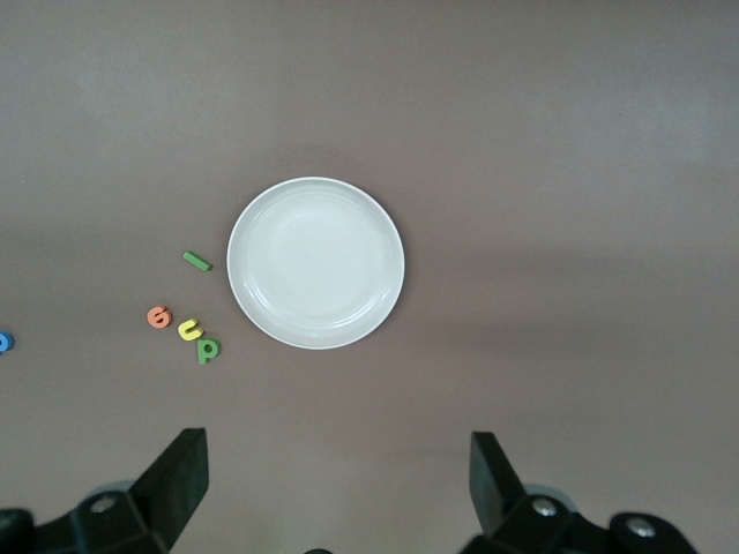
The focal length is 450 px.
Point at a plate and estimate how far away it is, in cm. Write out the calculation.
Location: (316, 262)
Endpoints: (228, 263), (403, 263)
Size in the image = 403 − 228 = 175 px
Actual size ≈ 19.6 cm
Distance = focal length × actual size / size in the image = 450 × 19.6 / 175 = 50.4 cm
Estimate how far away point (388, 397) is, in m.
0.572
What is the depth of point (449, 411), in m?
0.576
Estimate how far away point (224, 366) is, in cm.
56.0
